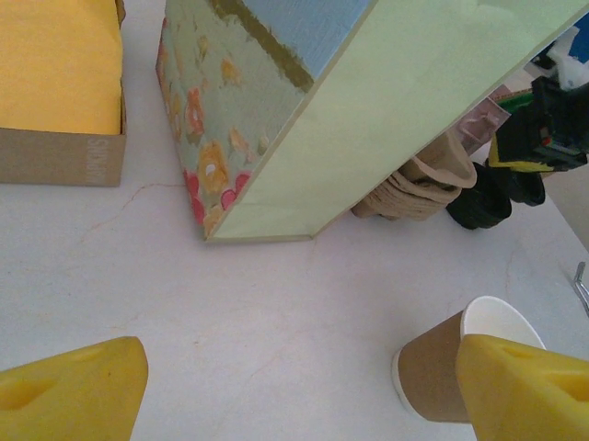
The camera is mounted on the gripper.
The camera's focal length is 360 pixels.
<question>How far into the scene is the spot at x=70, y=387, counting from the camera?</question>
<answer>Roughly 6.6cm.</answer>
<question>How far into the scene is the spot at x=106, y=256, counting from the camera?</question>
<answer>Roughly 24.8cm.</answer>
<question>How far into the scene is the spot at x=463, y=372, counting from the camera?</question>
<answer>Roughly 9.1cm.</answer>
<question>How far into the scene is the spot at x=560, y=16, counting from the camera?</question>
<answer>Roughly 18.6cm.</answer>
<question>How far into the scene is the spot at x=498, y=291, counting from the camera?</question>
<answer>Roughly 43.5cm.</answer>
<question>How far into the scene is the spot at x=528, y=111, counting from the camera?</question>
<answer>Roughly 33.9cm.</answer>
